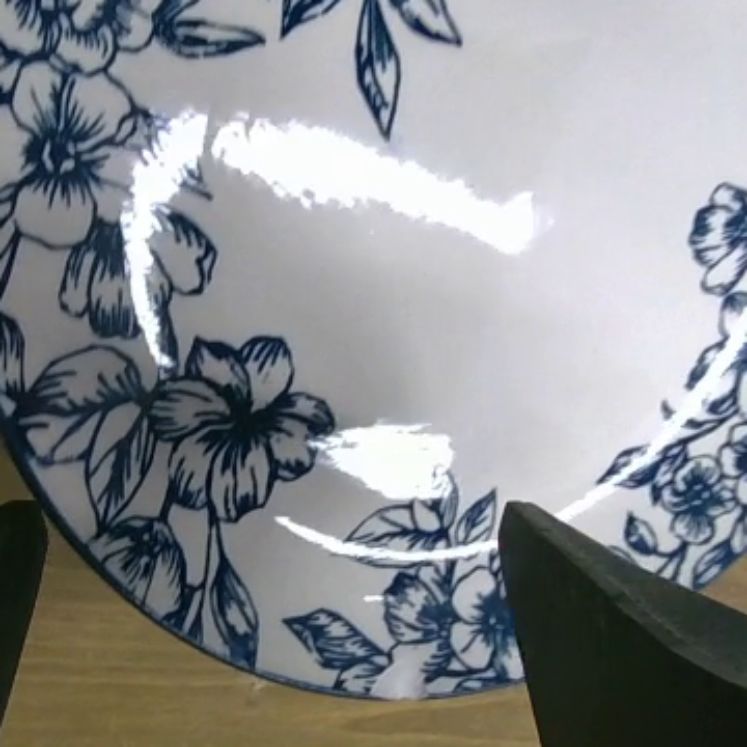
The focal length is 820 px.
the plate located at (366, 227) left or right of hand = Right
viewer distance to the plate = 15 cm
